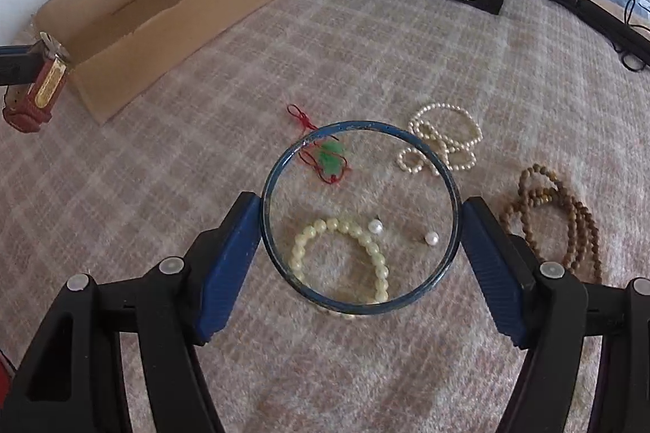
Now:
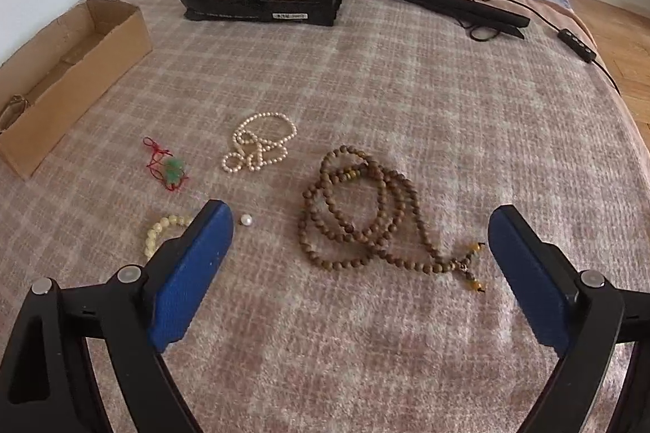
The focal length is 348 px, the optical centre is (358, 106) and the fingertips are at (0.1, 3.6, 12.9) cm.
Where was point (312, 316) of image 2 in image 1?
[492, 356]
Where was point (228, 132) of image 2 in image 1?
[401, 118]
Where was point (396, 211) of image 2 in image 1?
[580, 247]
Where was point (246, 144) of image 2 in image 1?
[426, 139]
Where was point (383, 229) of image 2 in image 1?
[568, 265]
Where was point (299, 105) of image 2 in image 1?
[480, 102]
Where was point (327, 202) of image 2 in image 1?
[524, 229]
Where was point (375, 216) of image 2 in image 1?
[563, 250]
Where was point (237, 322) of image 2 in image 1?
[408, 361]
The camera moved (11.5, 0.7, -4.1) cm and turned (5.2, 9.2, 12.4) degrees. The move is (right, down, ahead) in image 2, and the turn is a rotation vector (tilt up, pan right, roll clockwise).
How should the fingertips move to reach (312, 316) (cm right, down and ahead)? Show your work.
Same point in image 1: (492, 356)
Lens distortion: too large to triangulate
Depth ≈ 19.3 cm
Right of the camera ≈ -3.0 cm
Down from the camera ≈ 13.5 cm
Offset = (right, down, depth) - fingertips = (-3.0, 13.5, 19.3) - (0.1, 3.6, 12.9) = (-3.1, 9.9, 6.4) cm
If I closed now, would that point be between the fingertips? no
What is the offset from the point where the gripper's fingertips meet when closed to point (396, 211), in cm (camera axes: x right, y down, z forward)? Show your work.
Same point in image 1: (580, 247)
Lens distortion: too large to triangulate
Depth ≈ 24.7 cm
Right of the camera ≈ 2.8 cm
Down from the camera ≈ 7.7 cm
Offset = (right, down, depth) - fingertips = (2.8, 7.7, 24.7) - (0.1, 3.6, 12.9) = (2.7, 4.1, 11.8) cm
If I closed now, would that point be between the fingertips? no
